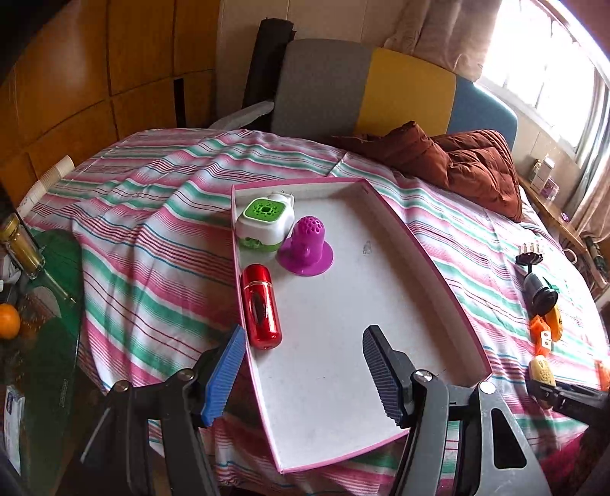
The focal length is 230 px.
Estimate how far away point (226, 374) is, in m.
0.084
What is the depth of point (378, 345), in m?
0.093
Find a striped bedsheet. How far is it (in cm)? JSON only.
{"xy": [147, 207], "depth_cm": 28.3}
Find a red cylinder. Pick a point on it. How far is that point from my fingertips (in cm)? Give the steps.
Where the fingertips would meet: at (302, 327), depth ≈ 13.1 cm
Red cylinder: at (263, 329), depth ≈ 16.3 cm
Forward = object depth - fingertip depth = 16.3 - 13.1 = 3.2 cm
Right of the fingertips ≈ -2.8 cm
Down from the fingertips ≈ 1.1 cm
Total distance = sqrt(forward^2 + right^2 + down^2) = sqrt(3.2^2 + (-2.8)^2 + 1.1^2) = 4.4 cm
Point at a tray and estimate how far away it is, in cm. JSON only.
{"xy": [323, 414], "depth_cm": 14.4}
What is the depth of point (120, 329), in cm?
16.3
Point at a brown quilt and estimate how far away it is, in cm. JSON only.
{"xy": [471, 164], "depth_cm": 40.8}
